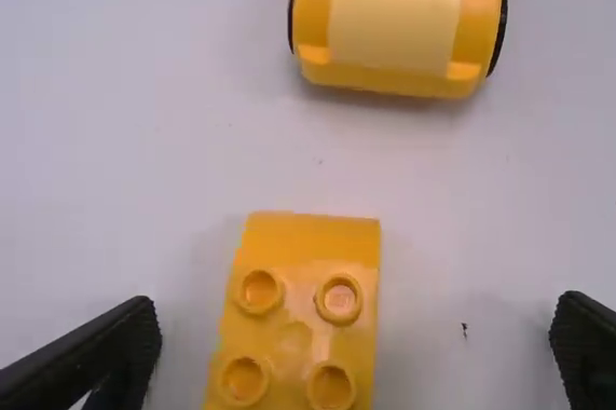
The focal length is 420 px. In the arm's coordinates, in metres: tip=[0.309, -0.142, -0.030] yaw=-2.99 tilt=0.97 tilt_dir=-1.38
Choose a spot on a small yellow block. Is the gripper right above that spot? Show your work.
Small yellow block: pixel (298, 318)
Spot straight below the gripper: (356, 318)
Gap right in the image ~ -0.010 m
Gap up in the image ~ -0.002 m
Image right, in the arm's axes = (cos(yaw), sin(yaw)) = (cos(-2.99), sin(-2.99)) = (-0.989, -0.151)
Image up, in the arm's axes = (-sin(yaw), cos(yaw)) = (0.151, -0.989)
Move = gap right * image right + gap up * image up = -0.010 * (-0.989, -0.151) + (-0.002) * (0.151, -0.989) = (0.010, 0.003) m
Goal = tip + move = (0.309, -0.142) + (0.010, 0.003) = (0.319, -0.139) m
Length of the move = sqrt(0.010**2 + 0.003**2) = 0.010 m
Lined up (within 0.02 m)? 0.010 < 0.02, so yes
